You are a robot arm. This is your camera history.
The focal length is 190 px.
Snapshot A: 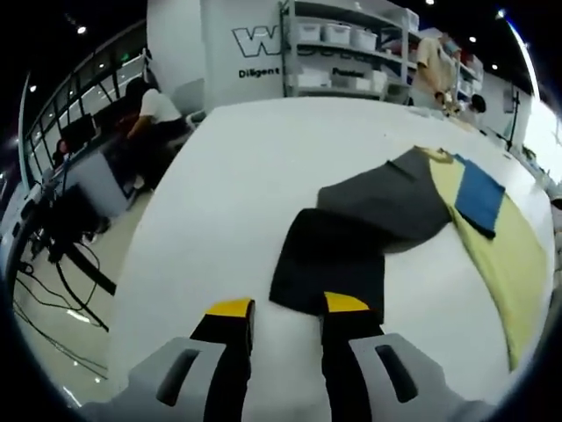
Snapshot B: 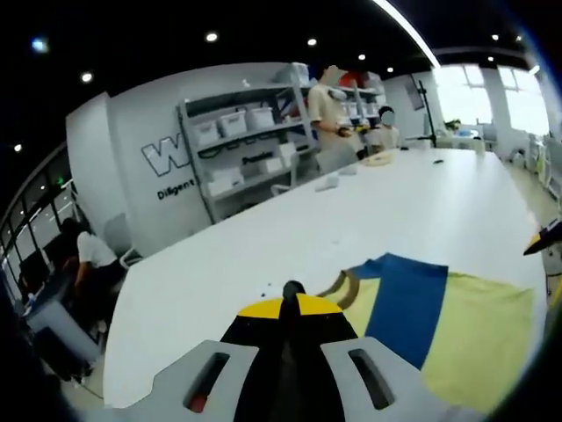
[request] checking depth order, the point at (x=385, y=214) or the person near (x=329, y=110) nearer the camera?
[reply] the point at (x=385, y=214)
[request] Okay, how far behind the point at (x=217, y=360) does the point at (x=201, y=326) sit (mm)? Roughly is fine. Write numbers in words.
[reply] two hundred fifty-two millimetres
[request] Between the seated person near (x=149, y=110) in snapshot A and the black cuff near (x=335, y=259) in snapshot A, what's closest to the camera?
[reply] the black cuff
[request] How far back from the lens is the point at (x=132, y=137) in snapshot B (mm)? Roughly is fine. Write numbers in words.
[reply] one thousand six hundred fifty-three millimetres
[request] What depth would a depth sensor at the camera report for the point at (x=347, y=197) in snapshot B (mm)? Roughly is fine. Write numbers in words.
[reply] seven hundred forty-six millimetres
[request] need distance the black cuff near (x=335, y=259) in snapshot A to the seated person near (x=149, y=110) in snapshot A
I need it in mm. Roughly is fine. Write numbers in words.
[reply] one thousand eight hundred fifty-eight millimetres
